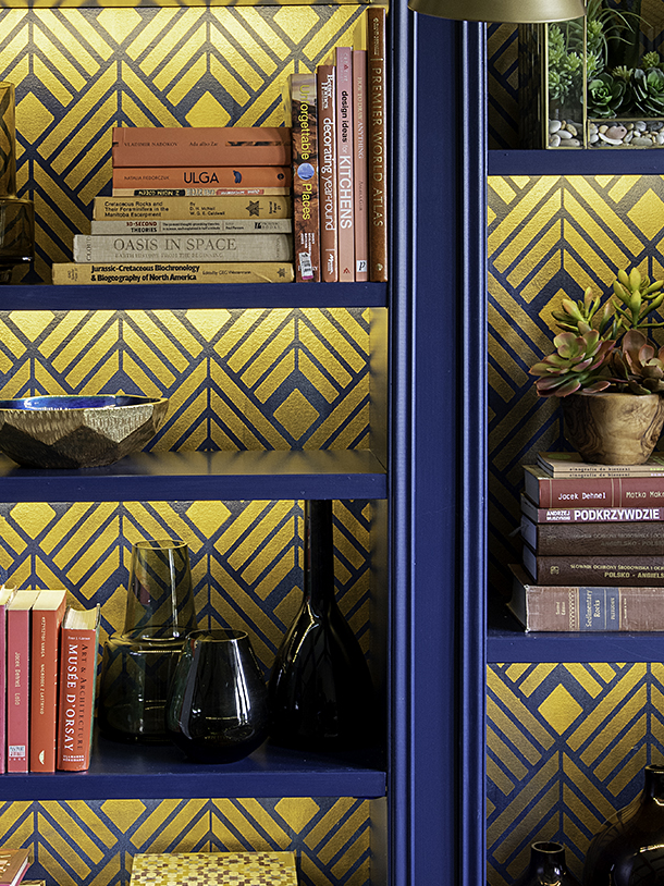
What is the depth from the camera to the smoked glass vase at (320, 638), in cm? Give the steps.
Edges: (322, 499), (322, 750)
True span across the line of sight ≈ 36.7 cm
Span in the image = 750 - 499 = 251 px
Focal length ≈ 1460 px
Depth = focal length · true span / span in the image = 1460 · 36.7 / 251 = 213.5 cm
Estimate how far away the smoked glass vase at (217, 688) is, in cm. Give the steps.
Edges: (217, 629), (217, 762)
True span across the line of sight ≈ 18.5 cm
Span in the image = 762 - 629 = 133 px
Depth = focal length · true span / span in the image = 1460 · 18.5 / 133 = 203.1 cm
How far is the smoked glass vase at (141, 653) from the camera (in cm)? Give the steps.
Edges: (175, 542), (126, 739)
True span across the line of sight ≈ 30.2 cm
Span in the image = √((175 - 126)² + (739 - 542)²) = 203 px
Depth = focal length · true span / span in the image = 1460 · 30.2 / 203 = 217.2 cm
